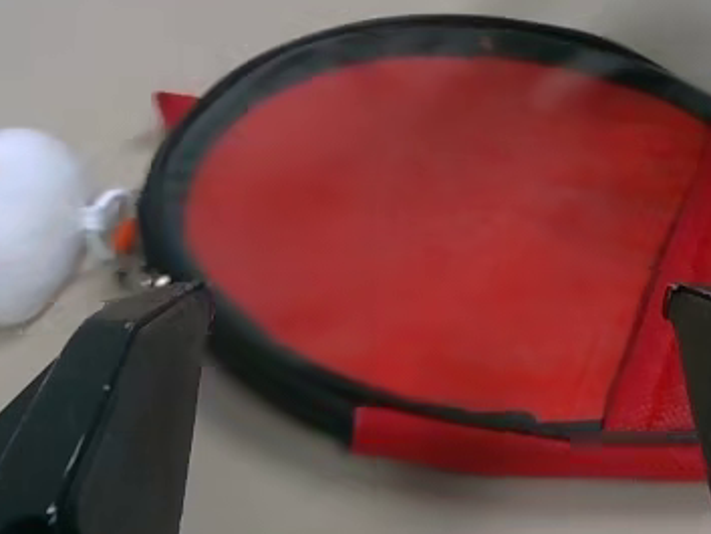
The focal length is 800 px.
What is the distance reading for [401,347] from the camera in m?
0.194

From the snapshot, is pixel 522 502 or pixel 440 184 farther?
pixel 440 184

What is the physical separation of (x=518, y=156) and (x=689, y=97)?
2.51 inches

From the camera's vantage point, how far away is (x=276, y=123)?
10.31 inches

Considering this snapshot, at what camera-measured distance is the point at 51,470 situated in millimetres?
63

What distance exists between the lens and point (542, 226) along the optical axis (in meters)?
0.222

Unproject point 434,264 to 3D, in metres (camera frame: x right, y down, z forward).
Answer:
(0.021, 0.000, 0.215)

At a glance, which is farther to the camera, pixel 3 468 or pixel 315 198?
pixel 315 198

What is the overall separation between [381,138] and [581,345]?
3.94 inches

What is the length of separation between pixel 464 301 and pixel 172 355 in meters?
0.125

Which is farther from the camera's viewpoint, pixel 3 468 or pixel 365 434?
pixel 365 434

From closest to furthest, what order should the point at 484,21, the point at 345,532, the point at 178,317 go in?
the point at 178,317, the point at 345,532, the point at 484,21

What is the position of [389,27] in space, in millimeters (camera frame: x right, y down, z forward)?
(13, -88, 290)

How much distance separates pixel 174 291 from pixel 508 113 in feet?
0.606

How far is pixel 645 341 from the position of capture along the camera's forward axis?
18.8cm

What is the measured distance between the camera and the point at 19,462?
64 mm

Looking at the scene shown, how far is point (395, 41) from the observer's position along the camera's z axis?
0.288 metres

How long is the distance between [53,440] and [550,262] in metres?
0.165

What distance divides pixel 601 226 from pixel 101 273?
0.143 m

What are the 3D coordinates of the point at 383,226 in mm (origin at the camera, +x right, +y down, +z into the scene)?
(8, -11, 227)

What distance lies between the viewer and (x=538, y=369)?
0.186 metres

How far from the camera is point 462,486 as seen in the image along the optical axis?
181mm

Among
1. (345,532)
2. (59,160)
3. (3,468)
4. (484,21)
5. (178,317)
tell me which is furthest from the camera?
(484,21)
